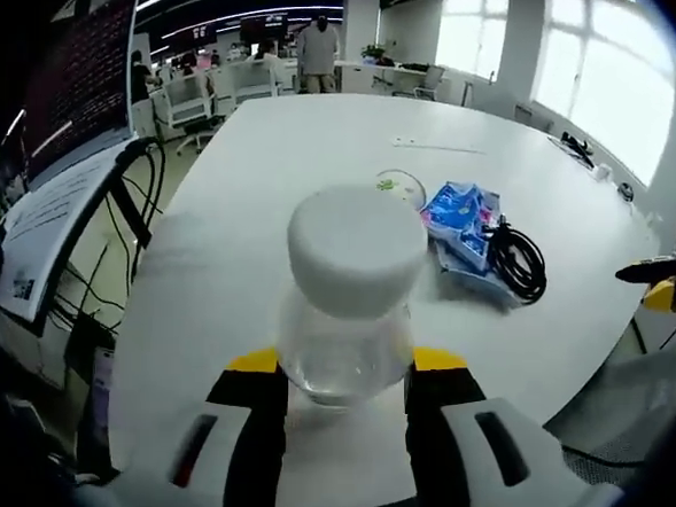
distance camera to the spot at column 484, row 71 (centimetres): 236
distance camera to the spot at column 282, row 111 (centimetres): 67
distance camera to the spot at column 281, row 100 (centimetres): 78
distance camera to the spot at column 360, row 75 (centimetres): 258
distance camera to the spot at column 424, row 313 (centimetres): 23
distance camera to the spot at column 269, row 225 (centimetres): 31
